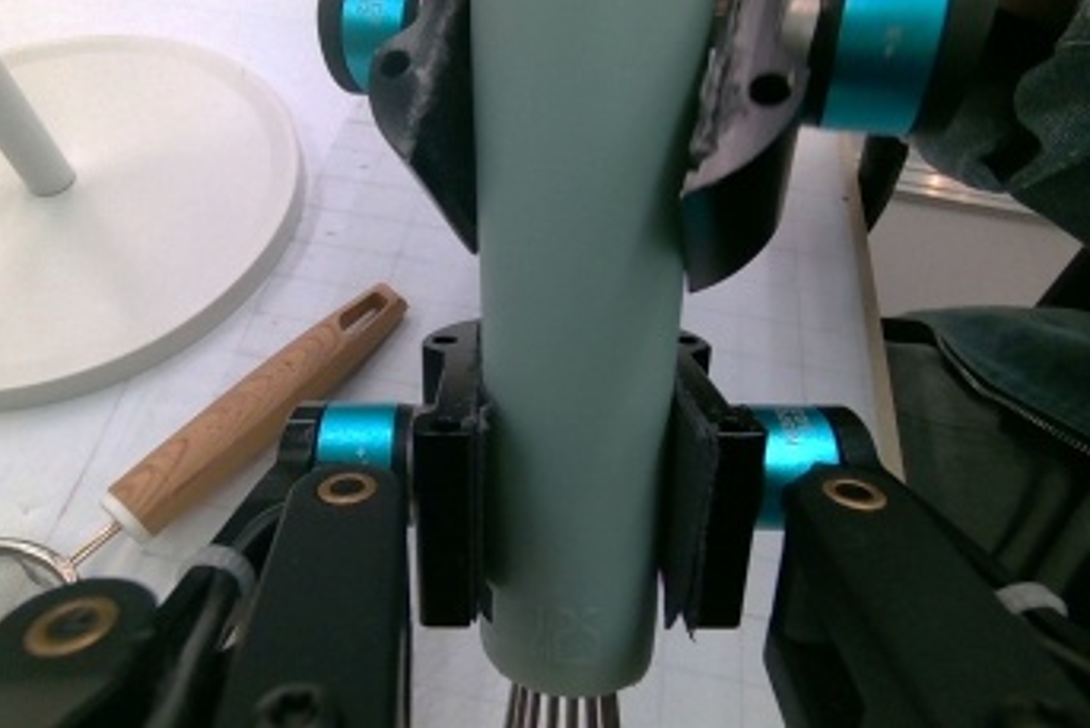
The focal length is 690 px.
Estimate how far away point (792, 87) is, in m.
0.071
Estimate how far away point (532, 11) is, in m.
0.064
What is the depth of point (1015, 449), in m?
0.335
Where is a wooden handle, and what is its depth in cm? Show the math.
Location: (236, 427)
Opposite edges: (118, 522), (398, 298)
Size in pixels = sqrt((398 - 118)^2 + (522 - 298)^2) = 359 px
Real size ≈ 11.9 cm
Distance = focal length * real size / size in pixels = 690 * 11.9 / 359 = 22.9 cm
